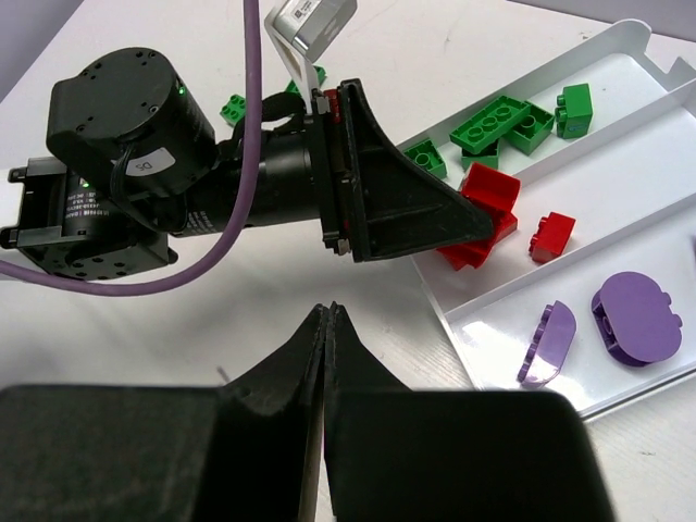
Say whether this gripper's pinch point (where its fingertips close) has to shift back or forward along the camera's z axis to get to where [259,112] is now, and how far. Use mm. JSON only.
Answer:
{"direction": "forward", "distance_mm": 53}

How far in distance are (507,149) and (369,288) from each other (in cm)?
18.1

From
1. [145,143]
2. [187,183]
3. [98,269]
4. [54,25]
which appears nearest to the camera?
[145,143]

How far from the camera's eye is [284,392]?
7.5cm

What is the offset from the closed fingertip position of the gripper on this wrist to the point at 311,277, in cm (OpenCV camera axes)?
(-2.9, -0.6, 26.6)

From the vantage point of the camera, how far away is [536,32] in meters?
0.426

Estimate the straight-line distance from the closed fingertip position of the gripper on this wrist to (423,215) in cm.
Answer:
12.2

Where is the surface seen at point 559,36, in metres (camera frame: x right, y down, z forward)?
(0.209, -0.229, 0.417)

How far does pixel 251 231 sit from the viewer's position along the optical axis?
17.94 inches

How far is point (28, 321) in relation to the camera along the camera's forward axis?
519mm

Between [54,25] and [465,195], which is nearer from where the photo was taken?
[465,195]

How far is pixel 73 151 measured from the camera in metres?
0.211

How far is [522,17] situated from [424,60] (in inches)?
4.18

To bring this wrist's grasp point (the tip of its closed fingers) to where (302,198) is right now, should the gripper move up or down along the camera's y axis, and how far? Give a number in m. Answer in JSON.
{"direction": "up", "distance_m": 0.057}

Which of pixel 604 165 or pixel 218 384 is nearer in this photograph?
pixel 604 165

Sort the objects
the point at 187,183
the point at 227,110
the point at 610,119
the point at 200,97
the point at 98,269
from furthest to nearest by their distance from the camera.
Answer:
the point at 200,97 → the point at 227,110 → the point at 610,119 → the point at 98,269 → the point at 187,183

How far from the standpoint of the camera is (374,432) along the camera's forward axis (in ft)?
0.105

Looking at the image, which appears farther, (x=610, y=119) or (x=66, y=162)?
(x=610, y=119)

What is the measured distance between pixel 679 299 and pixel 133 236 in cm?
38.3

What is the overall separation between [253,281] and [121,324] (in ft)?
0.552

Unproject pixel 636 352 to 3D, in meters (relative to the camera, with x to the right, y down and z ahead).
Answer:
(0.193, 0.057, 0.282)

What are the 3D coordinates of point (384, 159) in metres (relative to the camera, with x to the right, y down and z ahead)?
(0.020, -0.061, 0.240)

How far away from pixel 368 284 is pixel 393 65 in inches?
9.94

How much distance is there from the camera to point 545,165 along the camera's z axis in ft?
1.178

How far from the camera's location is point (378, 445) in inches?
1.24

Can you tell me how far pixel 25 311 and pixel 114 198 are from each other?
42.0 centimetres

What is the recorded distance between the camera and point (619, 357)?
30.6 cm
